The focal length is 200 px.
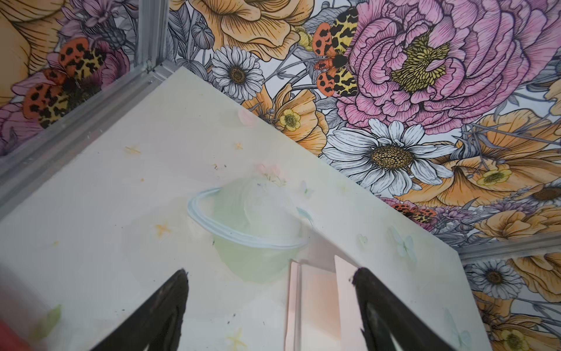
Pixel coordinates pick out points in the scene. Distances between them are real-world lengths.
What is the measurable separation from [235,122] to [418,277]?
0.63 meters

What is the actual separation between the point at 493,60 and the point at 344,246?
43.0 centimetres

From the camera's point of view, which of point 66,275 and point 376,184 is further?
point 376,184

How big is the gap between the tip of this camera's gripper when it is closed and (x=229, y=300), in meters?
0.24

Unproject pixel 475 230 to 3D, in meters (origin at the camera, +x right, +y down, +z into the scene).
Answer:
(0.689, 0.194, 0.673)

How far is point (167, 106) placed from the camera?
39.7 centimetres

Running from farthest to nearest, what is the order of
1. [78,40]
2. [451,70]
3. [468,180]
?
[468,180]
[451,70]
[78,40]

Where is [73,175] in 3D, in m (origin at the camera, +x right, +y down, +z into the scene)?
(-0.276, 0.007, 0.269)

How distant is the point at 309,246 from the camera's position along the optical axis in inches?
16.12

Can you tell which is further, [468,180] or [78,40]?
[468,180]

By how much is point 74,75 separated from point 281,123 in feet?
1.34

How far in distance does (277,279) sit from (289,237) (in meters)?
0.08

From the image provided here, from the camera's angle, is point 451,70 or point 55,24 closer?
point 55,24

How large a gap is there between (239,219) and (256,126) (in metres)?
0.24

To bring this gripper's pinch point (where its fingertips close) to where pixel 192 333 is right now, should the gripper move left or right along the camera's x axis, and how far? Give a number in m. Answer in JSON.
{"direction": "left", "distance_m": 0.106}

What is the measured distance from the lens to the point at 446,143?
475mm

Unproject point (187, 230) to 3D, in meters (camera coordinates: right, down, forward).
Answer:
(-0.136, 0.088, 0.308)

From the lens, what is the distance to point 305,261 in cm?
38.5

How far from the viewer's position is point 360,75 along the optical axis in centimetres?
41.4

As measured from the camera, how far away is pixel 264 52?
1.411 feet

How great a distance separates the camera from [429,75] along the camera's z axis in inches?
15.24

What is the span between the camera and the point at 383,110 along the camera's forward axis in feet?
1.49

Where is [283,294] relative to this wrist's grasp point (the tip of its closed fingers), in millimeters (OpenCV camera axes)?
(15, 143, 231)

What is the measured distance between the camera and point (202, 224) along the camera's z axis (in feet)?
1.05

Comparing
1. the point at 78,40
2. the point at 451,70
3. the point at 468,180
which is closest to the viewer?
the point at 78,40

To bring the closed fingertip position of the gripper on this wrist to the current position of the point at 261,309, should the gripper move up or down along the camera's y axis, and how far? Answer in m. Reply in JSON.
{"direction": "down", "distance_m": 0.150}

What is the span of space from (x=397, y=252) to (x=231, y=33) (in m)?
0.67
